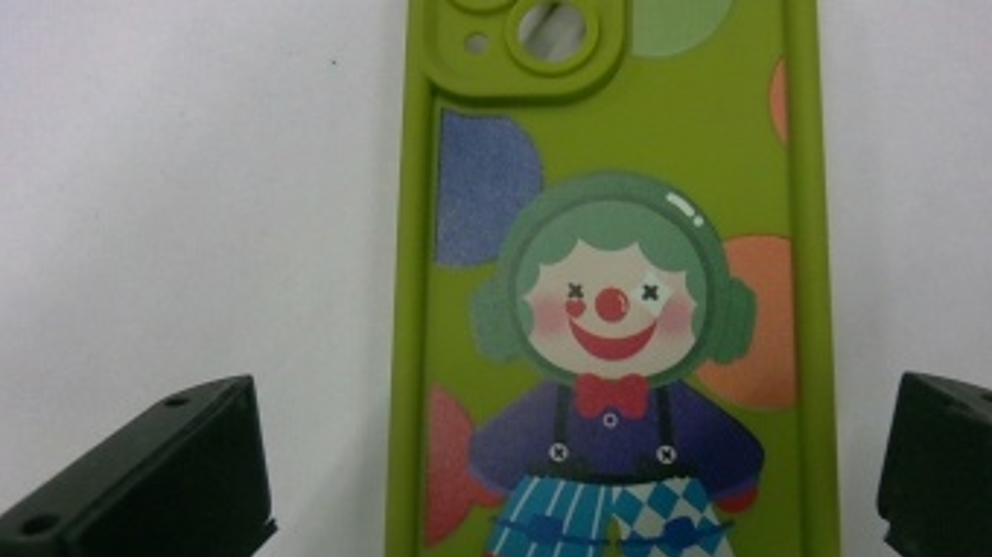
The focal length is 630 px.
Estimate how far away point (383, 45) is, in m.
0.135
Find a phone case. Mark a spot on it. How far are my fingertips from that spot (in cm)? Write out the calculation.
Where the fingertips would meet: at (579, 386), depth ≈ 11.2 cm
Phone case: at (614, 529), depth ≈ 11.0 cm
Forward = object depth − fingertip depth = 11.0 − 11.2 = -0.2 cm
Right of the fingertips ≈ 0.6 cm
Down from the fingertips ≈ 2.5 cm
Total distance = √(forward² + right² + down²) = √((-0.2)² + 0.6² + 2.5²) = 2.6 cm
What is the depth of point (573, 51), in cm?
11.9
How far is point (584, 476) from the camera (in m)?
0.111
